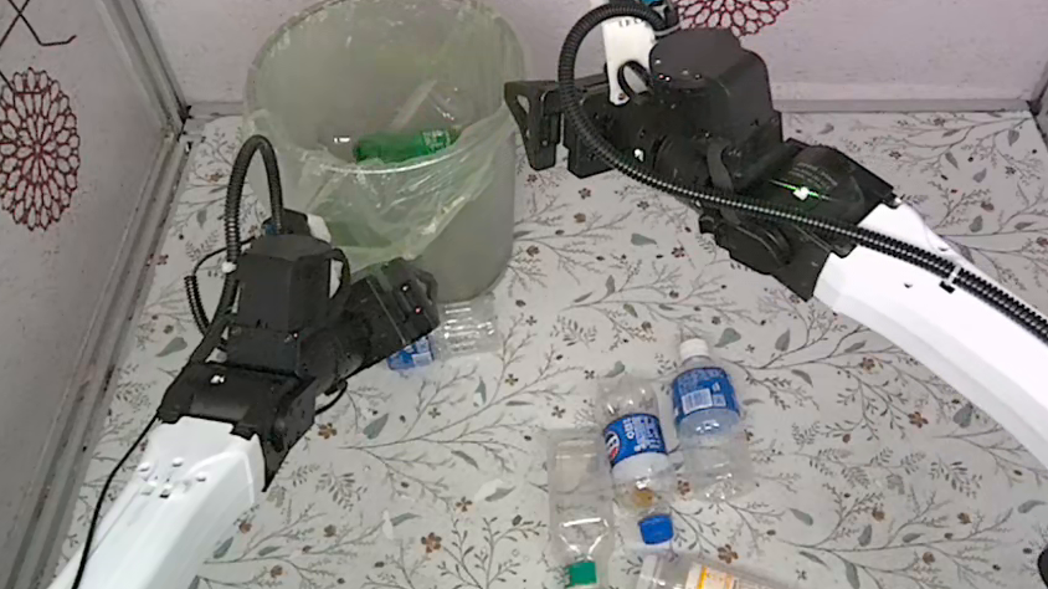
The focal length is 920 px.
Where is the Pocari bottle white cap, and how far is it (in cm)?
(708, 430), 87.8 cm
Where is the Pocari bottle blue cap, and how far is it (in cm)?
(633, 425), 88.8 cm
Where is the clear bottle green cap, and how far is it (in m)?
(574, 464), 0.914 m
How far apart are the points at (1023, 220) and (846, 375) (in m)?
0.332
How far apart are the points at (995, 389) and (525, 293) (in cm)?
63.0
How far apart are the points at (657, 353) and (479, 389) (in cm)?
19.4
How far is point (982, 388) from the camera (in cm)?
49.6
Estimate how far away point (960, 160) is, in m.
1.188
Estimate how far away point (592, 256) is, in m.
1.084
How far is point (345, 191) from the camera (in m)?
0.802
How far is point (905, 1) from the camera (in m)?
1.167
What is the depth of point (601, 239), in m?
1.105
